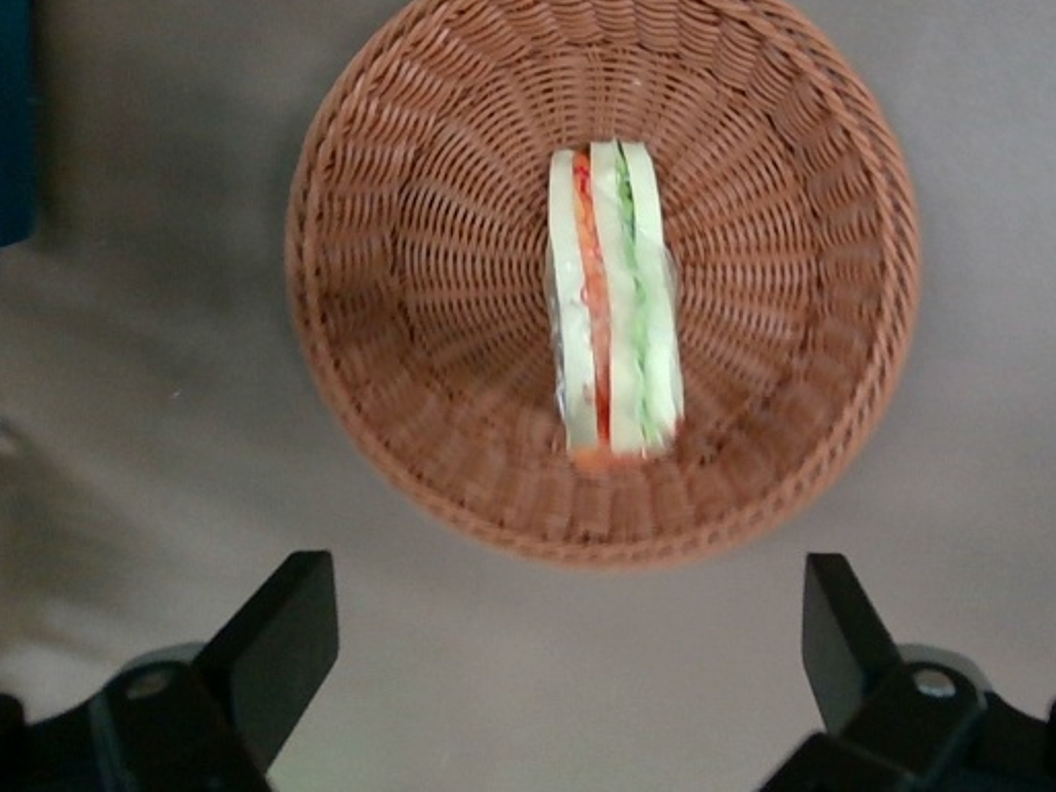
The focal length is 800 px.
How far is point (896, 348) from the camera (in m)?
0.363
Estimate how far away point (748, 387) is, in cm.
41.7
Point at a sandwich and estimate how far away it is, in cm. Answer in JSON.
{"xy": [612, 305], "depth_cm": 33.4}
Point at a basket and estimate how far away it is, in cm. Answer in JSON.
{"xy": [416, 258], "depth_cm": 41.7}
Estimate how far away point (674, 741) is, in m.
0.486
